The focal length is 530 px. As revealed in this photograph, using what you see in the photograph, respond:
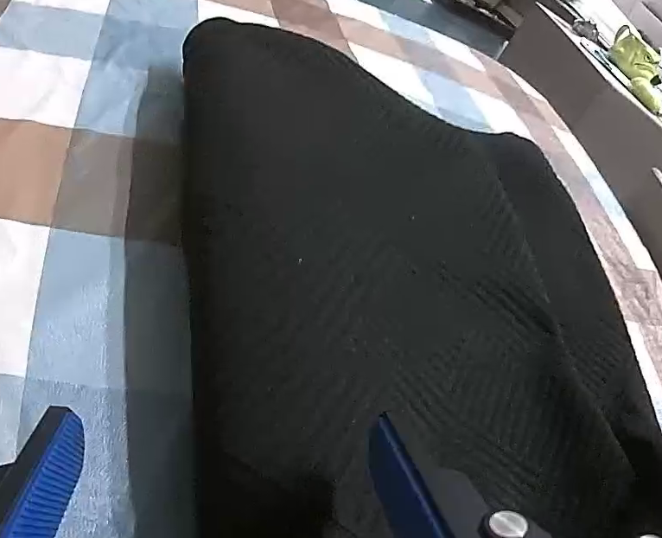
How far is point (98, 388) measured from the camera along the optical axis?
0.531 feet

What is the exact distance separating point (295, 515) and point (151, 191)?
0.524ft

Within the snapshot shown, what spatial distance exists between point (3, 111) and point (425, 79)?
410mm

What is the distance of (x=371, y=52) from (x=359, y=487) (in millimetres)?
448

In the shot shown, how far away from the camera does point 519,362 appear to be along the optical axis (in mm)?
218

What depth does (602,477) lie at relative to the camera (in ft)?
0.65

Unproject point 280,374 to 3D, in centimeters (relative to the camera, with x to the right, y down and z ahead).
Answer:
(-1.5, 3.2, 16.2)

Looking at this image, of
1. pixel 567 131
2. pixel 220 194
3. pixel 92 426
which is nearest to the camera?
pixel 92 426

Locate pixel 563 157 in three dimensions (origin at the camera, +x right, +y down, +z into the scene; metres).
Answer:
(0.269, -0.123, 0.558)

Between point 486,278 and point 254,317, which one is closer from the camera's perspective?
point 254,317

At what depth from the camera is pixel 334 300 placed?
7.63 inches

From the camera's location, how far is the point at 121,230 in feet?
0.69

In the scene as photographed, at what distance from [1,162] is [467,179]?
0.25 metres

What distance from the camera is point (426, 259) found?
0.796 feet

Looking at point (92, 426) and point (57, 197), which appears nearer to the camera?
point (92, 426)

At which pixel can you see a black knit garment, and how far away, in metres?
(370, 272), 0.216 metres

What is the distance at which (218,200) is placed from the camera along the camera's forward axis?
200mm

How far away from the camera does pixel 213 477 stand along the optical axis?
0.14 m
